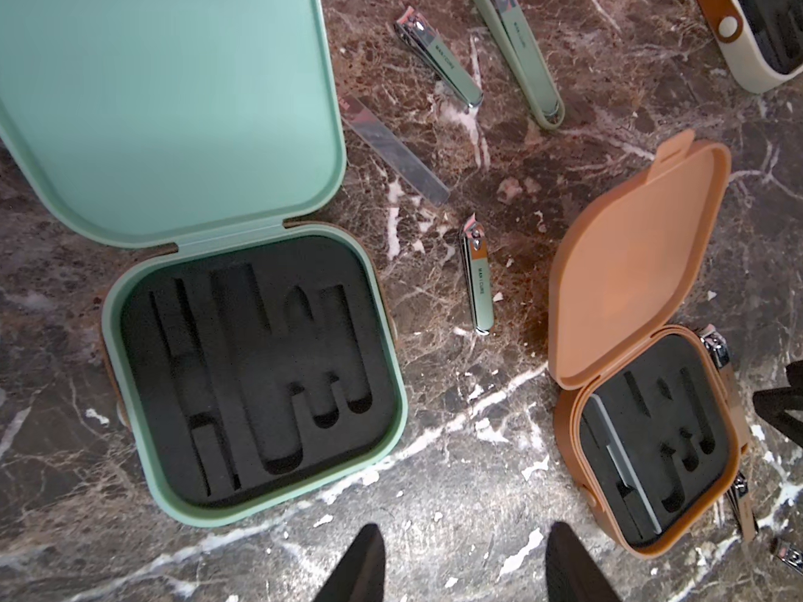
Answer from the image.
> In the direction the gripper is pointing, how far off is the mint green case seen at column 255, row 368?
about 9.1 centimeters
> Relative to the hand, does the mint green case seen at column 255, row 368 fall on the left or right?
left
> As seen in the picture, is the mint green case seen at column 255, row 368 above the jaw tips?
yes
